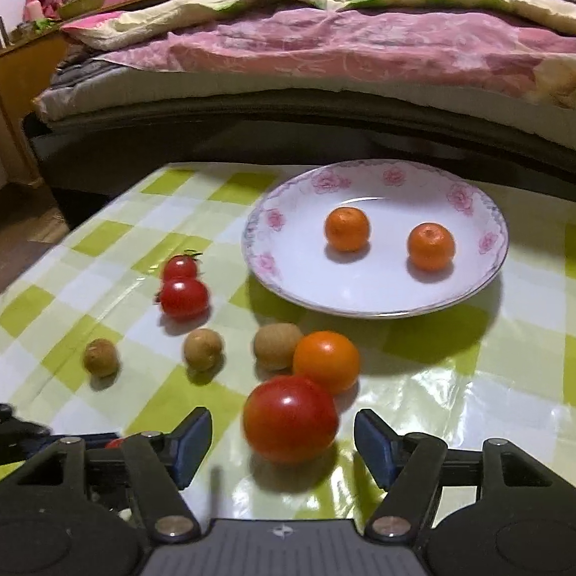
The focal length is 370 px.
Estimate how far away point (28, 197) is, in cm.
118.4
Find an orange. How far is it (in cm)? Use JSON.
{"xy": [327, 361], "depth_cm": 17.8}
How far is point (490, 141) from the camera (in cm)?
24.0
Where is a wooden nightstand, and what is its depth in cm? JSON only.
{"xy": [17, 86], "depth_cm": 75.0}
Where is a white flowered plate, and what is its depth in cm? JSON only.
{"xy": [294, 279], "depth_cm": 24.5}
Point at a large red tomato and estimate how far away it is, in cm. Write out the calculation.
Pixel: (290, 418)
Opposite edges: (242, 419), (339, 419)
Apparent size = 339 - 242 = 97 px
Physical size ≈ 4.2 cm
Distance from the camera = focal length * physical size / apparent size = 370 * 4.2 / 97 = 16.0 cm
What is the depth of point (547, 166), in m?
0.221
